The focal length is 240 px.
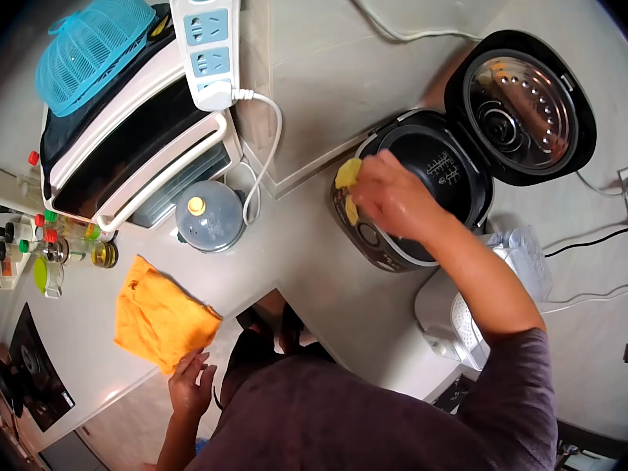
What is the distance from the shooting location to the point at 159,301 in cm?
47.1

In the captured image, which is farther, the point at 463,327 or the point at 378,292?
the point at 378,292

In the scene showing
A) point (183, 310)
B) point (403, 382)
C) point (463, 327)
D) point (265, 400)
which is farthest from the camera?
point (403, 382)

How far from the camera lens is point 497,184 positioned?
20.71 inches

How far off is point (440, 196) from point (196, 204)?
2.228 ft

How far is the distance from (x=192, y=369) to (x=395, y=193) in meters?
0.455

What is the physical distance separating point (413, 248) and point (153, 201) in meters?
0.547

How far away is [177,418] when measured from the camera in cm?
29.0

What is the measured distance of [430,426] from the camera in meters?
0.173

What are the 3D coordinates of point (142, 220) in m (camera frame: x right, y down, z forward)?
(-0.399, -0.039, 0.461)

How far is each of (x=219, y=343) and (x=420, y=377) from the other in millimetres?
1108

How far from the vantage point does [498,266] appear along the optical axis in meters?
0.256

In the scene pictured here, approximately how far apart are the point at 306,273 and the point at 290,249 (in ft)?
0.222

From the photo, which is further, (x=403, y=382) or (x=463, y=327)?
(x=403, y=382)

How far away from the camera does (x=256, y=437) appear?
0.707 ft

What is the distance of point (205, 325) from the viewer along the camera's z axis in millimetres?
477

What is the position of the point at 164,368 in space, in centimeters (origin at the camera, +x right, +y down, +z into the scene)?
(-37.8, 32.8, 45.4)

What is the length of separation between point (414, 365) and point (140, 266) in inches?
30.19

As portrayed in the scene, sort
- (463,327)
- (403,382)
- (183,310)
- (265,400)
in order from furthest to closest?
(403,382) → (183,310) → (463,327) → (265,400)

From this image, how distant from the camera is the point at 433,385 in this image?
55.4 centimetres

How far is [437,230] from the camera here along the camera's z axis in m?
0.291

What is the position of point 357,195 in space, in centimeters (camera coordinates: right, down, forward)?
(6.6, -6.2, 36.3)
